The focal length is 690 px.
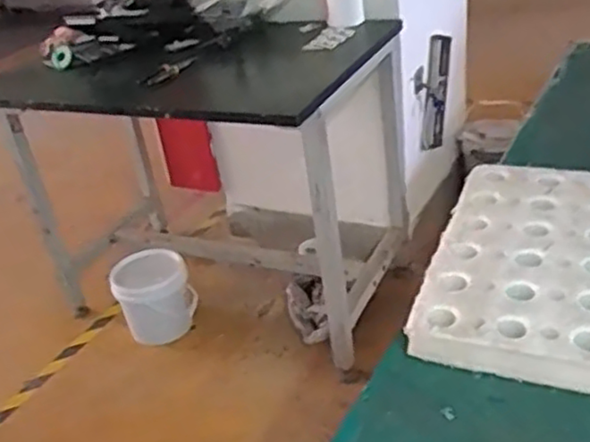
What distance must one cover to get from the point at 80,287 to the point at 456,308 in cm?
161.6

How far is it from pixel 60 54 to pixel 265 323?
0.940 meters

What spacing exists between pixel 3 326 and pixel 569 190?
1.979 metres

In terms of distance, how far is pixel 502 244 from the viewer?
81.2 cm

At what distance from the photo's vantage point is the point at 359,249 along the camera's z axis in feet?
6.646

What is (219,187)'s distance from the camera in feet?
7.651

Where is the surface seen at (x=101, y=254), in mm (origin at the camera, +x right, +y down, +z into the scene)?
(-600, 102, 2106)

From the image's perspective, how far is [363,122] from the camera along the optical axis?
6.054 feet

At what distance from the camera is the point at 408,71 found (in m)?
1.868

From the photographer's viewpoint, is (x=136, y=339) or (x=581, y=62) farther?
(x=136, y=339)

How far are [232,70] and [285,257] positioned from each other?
0.590 m

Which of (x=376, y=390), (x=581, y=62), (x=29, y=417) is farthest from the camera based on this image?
(x=29, y=417)

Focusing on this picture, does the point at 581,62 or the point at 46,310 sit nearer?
the point at 581,62

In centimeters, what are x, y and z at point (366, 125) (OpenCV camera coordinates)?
(18.9, -25.5, 185.2)

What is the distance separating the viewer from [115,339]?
1.964m

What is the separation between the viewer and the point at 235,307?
2.038m

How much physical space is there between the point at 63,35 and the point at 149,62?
34.8 cm

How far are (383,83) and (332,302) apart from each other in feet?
1.878

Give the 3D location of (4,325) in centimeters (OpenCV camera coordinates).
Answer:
(-98.5, 35.5, 229.2)

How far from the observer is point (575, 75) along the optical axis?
4.189 ft

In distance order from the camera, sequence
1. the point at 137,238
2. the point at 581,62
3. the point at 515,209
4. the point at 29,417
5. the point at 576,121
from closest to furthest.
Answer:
the point at 515,209 → the point at 576,121 → the point at 581,62 → the point at 29,417 → the point at 137,238

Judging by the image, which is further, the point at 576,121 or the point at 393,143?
the point at 393,143

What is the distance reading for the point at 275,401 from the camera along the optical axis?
167.9cm
